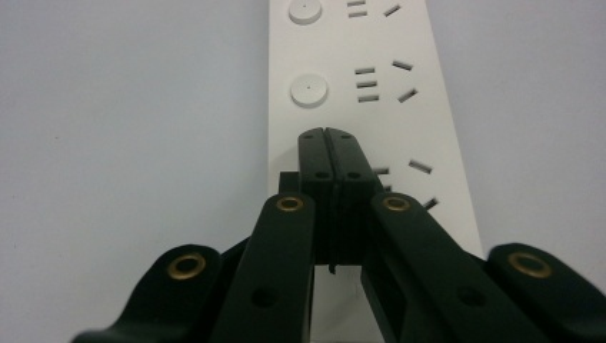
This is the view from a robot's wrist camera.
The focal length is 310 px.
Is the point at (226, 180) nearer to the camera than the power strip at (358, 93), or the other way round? The power strip at (358, 93)
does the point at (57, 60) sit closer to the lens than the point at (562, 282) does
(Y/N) N
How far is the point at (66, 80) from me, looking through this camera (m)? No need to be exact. Around 0.20m
